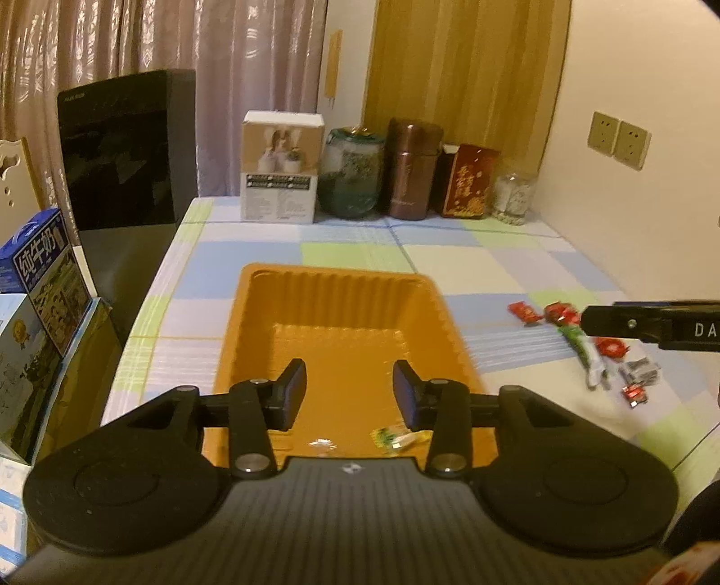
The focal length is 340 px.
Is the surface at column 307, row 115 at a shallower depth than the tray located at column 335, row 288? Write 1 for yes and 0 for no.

0

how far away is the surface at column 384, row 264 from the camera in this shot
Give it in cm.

Estimated at 52.7 centimetres.

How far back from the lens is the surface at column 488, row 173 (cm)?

Around 65.5 centimetres.

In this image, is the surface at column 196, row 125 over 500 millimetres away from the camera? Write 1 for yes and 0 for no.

1

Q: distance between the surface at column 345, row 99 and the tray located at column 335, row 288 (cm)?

My estimate is 61.1 centimetres.

